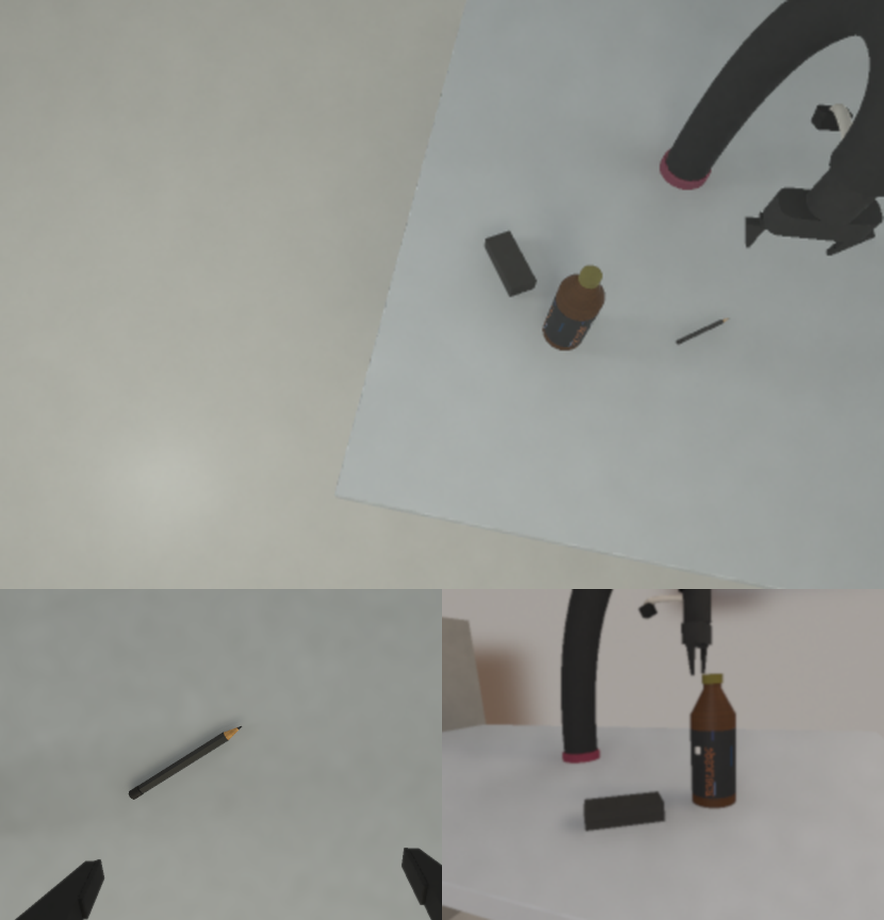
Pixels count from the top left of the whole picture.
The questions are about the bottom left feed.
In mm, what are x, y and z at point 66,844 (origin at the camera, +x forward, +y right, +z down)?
(388, -127, 74)

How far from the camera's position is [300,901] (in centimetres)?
41.0

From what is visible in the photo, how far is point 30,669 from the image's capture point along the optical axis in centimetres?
32.5

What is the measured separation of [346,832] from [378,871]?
5.4 centimetres

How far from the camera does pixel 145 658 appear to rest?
0.318 meters

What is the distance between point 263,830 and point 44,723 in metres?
0.190

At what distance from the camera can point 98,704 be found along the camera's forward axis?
33.4 centimetres

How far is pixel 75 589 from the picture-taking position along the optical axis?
0.300m

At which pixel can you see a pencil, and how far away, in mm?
(182, 763), 344 mm

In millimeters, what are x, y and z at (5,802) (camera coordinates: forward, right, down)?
(372, -168, 37)

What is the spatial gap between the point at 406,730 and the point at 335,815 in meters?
0.092

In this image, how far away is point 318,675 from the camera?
1.046ft

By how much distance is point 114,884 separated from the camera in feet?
1.329

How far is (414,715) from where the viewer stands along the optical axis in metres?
0.329
